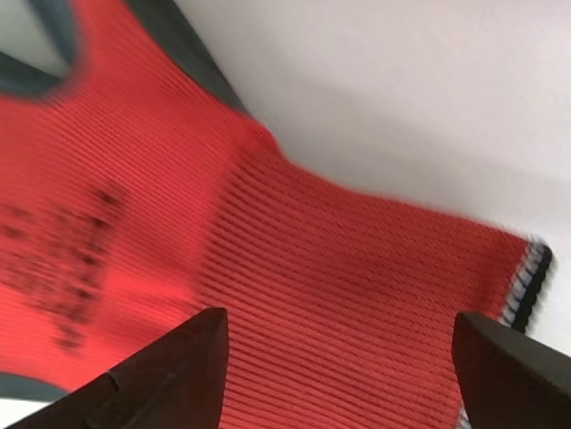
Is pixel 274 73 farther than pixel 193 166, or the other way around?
pixel 274 73

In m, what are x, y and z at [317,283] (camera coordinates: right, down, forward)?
(0.008, 0.016, 0.120)

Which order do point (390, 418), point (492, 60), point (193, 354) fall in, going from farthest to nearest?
point (492, 60) → point (390, 418) → point (193, 354)

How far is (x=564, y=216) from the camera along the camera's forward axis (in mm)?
139

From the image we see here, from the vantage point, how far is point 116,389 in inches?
2.67

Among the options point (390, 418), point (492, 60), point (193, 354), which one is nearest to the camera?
point (193, 354)

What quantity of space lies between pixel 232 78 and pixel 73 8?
44mm

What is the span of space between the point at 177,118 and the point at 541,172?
3.79 inches

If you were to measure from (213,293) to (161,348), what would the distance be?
0.132ft

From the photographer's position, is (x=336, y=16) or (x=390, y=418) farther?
(x=336, y=16)

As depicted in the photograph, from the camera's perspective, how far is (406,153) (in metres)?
0.14

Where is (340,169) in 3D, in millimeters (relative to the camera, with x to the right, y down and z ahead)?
(15, -12, 145)

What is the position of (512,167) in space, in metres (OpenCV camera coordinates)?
(0.061, -0.012, 0.140)

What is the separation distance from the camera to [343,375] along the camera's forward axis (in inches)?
4.66

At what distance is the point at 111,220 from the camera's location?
0.421 ft

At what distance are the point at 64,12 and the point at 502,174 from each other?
0.405ft

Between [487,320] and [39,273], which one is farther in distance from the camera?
[39,273]

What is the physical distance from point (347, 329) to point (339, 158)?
0.05 metres

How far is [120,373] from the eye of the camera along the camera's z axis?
0.07m

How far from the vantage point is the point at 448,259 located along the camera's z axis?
0.392ft

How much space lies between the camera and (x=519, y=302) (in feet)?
0.37

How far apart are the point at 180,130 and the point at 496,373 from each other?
0.09 m

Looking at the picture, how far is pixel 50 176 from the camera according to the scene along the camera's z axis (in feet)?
0.43
